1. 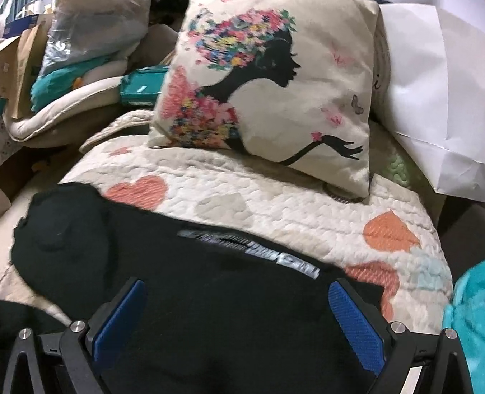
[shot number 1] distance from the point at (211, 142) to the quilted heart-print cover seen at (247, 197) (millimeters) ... 106
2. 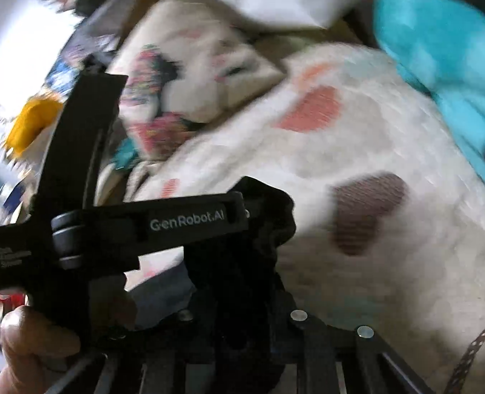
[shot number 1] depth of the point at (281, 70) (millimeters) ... 255
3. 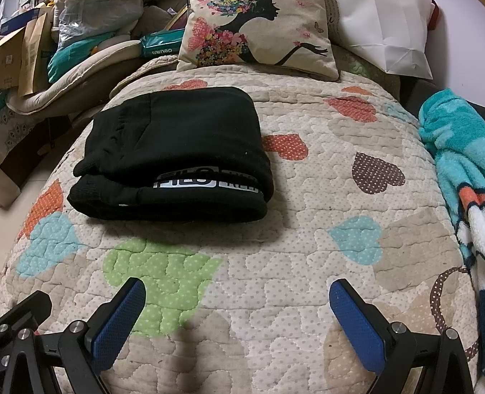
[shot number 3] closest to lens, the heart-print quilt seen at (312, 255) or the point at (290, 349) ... point at (290, 349)
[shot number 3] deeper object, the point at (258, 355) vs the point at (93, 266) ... point at (93, 266)
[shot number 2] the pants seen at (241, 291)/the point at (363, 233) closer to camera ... pants seen at (241, 291)
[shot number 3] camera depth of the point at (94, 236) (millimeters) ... 165
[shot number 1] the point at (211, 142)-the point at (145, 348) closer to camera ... point at (145, 348)
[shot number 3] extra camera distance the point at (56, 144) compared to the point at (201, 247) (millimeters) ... 734
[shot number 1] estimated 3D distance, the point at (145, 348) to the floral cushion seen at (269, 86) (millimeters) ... 314
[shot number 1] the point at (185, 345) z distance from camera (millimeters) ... 138
